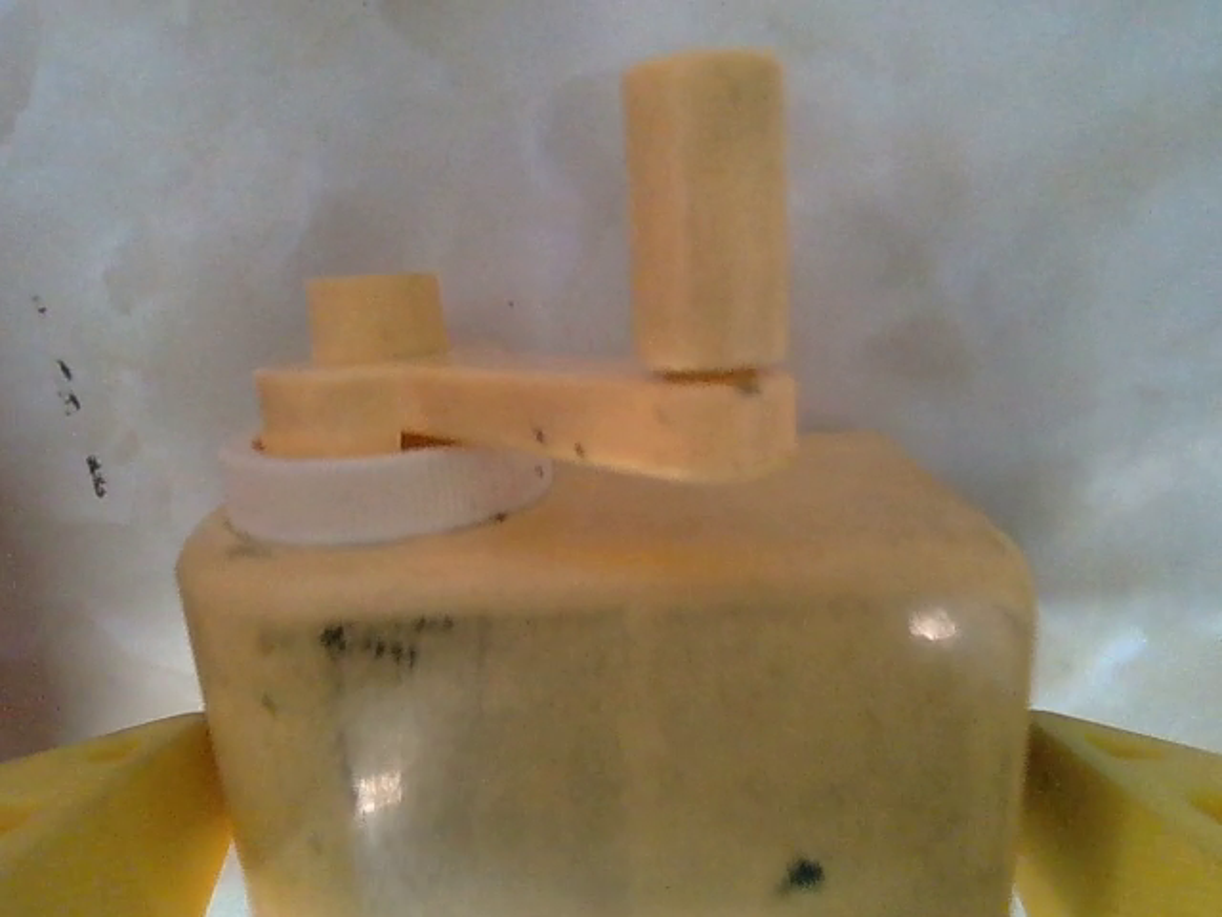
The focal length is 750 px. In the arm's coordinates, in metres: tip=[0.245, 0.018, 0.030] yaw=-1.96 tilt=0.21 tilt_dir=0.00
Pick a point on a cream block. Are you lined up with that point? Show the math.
Cream block: at (611, 669)
Spot straight below the gripper: (616, 750)
Gap right in the picture ~ 0.001 m
Gap up in the picture ~ 0.025 m
Picture right, in the arm's axes = (cos(yaw), sin(yaw)) = (cos(-1.96), sin(-1.96)) = (-0.379, -0.925)
Picture up, in the arm's axes = (-sin(yaw), cos(yaw)) = (0.925, -0.379)
Move = gap right * picture right + gap up * picture up = 0.001 * (-0.379, -0.925) + 0.025 * (0.925, -0.379) = (0.023, -0.010) m
Goal = tip + move = (0.245, 0.018) + (0.023, -0.010) = (0.268, 0.008) m
Length of the move = sqrt(0.023**2 + (-0.010)**2) = 0.025 m
Lined up (within 0.02 m)? 0.025 >= 0.02, so no
